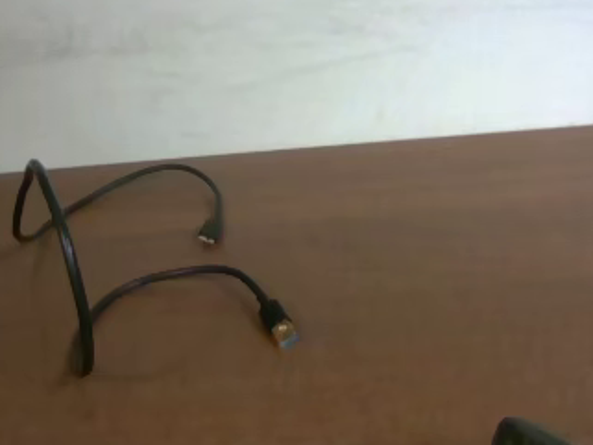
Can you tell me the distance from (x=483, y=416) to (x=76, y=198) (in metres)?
0.394

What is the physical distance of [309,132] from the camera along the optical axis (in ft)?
2.043

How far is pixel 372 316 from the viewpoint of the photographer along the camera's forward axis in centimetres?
39.0

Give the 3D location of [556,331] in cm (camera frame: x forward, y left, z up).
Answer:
(37.7, -15.2, -6.5)

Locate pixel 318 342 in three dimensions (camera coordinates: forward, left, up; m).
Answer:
(0.369, -0.012, -0.073)

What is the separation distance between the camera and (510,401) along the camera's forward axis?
0.329m

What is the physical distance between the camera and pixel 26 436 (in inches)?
11.94

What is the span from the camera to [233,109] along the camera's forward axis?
601mm

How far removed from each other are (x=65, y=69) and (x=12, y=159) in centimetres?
11.8

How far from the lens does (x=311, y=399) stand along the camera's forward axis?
1.078 feet

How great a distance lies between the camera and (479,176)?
1.838ft

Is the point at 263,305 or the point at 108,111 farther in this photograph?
the point at 108,111

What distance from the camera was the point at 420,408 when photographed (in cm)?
32.4

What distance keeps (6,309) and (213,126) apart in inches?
11.35

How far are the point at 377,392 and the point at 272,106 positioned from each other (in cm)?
34.9

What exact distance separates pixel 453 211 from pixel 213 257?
0.198 meters

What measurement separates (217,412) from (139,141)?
362 millimetres

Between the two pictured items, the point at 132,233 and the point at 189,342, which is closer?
the point at 189,342

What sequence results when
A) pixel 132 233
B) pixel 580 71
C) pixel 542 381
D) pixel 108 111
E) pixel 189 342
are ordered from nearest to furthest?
1. pixel 542 381
2. pixel 189 342
3. pixel 132 233
4. pixel 108 111
5. pixel 580 71

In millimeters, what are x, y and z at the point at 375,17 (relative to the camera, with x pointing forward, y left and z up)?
(575, -71, 191)

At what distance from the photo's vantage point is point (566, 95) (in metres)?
0.634

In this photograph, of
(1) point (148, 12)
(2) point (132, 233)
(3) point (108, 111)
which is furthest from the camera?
(3) point (108, 111)

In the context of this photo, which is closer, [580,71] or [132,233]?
[132,233]
